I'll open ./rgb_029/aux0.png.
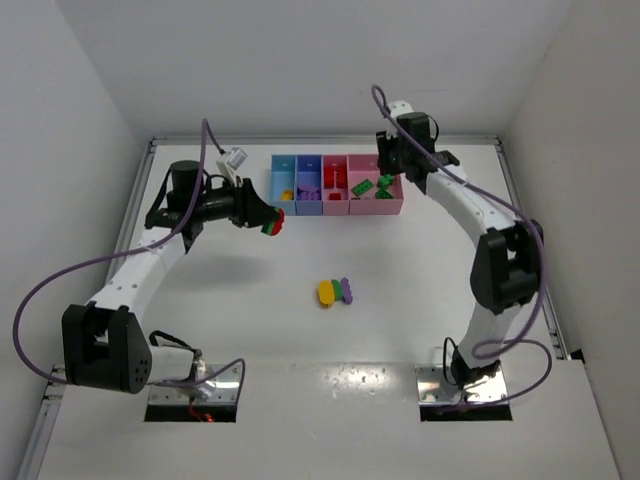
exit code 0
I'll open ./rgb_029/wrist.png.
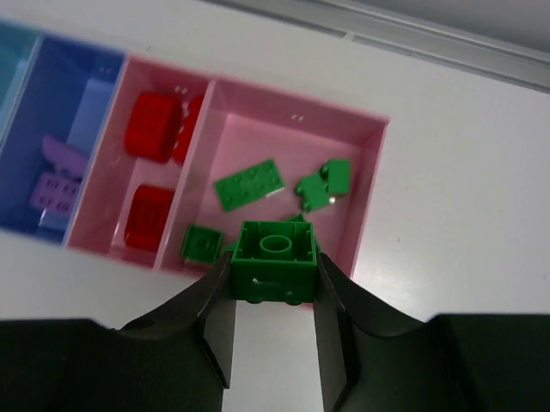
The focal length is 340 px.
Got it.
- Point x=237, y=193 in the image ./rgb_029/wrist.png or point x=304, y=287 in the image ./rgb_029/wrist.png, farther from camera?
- Point x=237, y=193 in the image ./rgb_029/wrist.png.
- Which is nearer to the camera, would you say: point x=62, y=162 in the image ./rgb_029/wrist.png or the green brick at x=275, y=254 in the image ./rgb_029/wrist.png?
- The green brick at x=275, y=254 in the image ./rgb_029/wrist.png.
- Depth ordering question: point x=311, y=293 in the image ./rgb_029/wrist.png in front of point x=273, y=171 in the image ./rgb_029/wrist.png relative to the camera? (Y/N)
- Y.
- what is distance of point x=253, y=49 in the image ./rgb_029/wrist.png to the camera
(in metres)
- 0.357 m.
